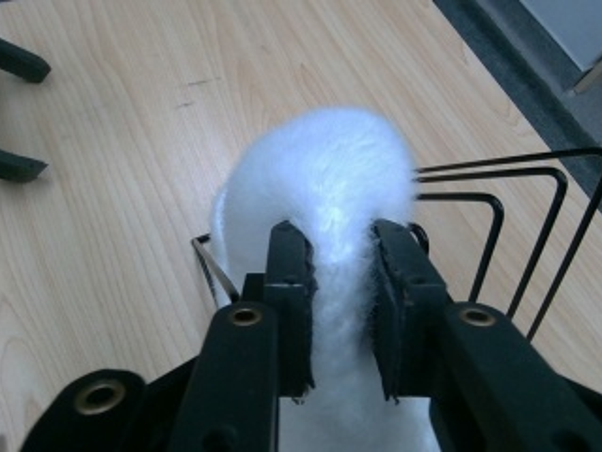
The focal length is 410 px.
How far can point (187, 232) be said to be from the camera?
1.020ft

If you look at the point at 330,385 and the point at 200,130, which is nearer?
the point at 330,385

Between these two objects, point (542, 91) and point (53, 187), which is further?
point (542, 91)

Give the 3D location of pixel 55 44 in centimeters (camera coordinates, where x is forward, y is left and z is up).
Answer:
(36.7, 22.3, 16.5)

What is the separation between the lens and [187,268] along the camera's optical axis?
30.0 cm

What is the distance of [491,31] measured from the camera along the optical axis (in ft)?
4.433

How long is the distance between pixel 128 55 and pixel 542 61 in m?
1.350

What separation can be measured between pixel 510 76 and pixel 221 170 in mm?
1265

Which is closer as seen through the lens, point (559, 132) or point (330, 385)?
point (330, 385)

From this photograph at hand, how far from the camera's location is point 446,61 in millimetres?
413

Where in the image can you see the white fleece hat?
[326, 170]

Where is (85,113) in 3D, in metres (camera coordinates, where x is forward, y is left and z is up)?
(0.343, 0.182, 0.095)

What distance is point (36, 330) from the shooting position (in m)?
0.271

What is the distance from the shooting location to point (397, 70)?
1.312ft

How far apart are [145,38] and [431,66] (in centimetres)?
27.8

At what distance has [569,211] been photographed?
0.360 metres

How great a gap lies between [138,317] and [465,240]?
25.9 cm

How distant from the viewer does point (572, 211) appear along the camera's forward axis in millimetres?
360
